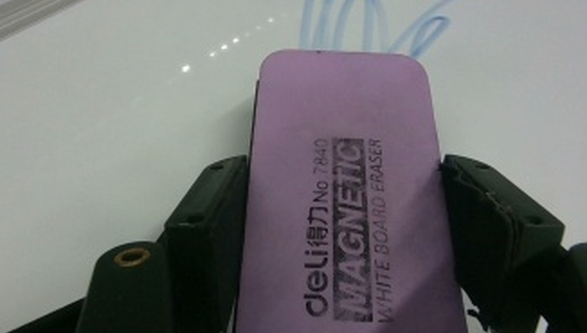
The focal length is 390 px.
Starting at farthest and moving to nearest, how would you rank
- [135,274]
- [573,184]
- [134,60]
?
[134,60] > [573,184] > [135,274]

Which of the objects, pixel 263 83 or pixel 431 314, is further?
pixel 263 83

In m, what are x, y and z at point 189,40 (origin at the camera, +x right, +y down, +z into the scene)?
(-0.042, -0.051, 0.162)

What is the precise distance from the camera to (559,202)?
12.8cm

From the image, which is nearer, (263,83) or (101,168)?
(263,83)

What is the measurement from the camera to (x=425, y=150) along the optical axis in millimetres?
92

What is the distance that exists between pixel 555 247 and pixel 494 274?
1.1 cm

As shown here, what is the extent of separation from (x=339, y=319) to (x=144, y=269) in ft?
0.123

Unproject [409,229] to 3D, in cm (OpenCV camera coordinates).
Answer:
(2.5, 1.4, 8.3)

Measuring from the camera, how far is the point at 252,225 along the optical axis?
0.084 meters

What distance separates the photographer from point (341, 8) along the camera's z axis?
17.1 cm

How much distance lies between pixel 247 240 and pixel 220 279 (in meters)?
0.013

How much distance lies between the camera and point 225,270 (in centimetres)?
7.5

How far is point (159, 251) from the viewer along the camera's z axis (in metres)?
0.067

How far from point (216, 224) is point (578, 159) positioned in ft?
0.438

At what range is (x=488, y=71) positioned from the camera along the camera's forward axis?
0.154 m

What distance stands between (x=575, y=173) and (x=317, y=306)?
112mm

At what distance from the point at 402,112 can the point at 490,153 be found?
5.9 centimetres

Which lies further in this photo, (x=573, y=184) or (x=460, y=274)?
(x=573, y=184)

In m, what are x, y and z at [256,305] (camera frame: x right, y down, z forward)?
(-0.007, 0.027, 0.077)

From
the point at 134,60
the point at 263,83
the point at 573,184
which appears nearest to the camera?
the point at 263,83

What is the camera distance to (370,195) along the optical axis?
0.285 feet

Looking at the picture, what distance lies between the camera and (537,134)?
0.460 feet
